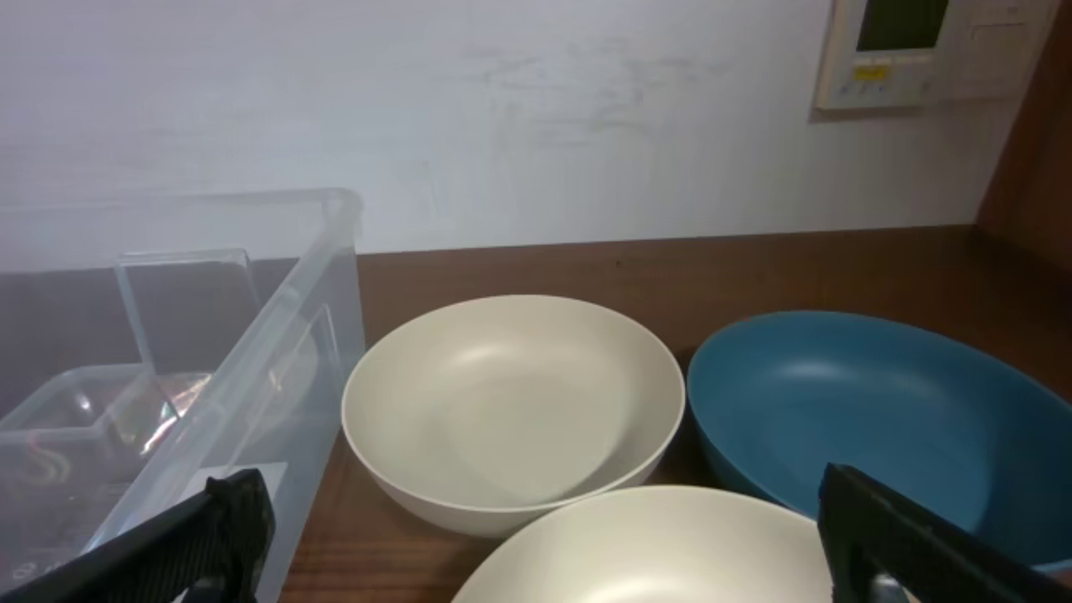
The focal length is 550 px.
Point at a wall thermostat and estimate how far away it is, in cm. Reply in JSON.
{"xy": [917, 51], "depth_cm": 53.2}
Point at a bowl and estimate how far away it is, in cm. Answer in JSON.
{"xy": [515, 396], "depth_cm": 38.9}
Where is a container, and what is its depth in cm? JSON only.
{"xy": [185, 337], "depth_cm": 41.8}
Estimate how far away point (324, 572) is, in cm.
27.6
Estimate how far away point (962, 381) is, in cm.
34.2
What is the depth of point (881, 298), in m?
0.50
